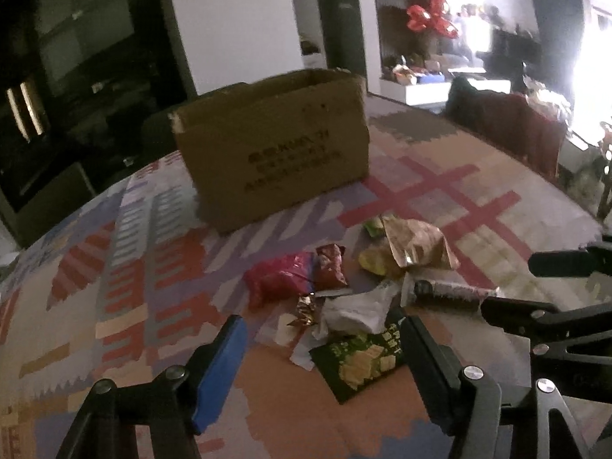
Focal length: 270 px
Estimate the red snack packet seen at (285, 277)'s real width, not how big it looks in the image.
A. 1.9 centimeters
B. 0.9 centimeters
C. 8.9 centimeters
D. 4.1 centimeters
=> D
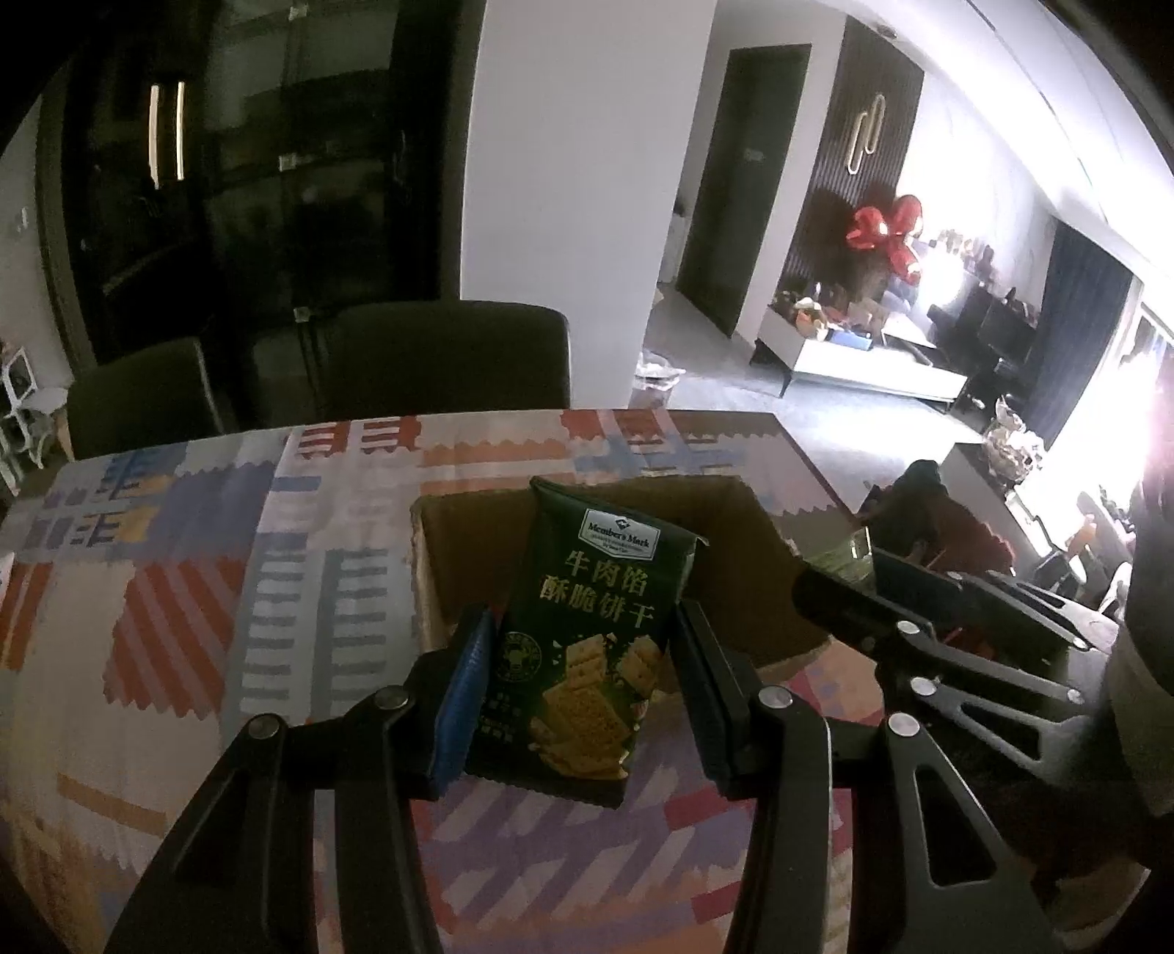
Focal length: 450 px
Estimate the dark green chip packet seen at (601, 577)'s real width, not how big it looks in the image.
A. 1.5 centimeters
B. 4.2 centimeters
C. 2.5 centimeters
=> B
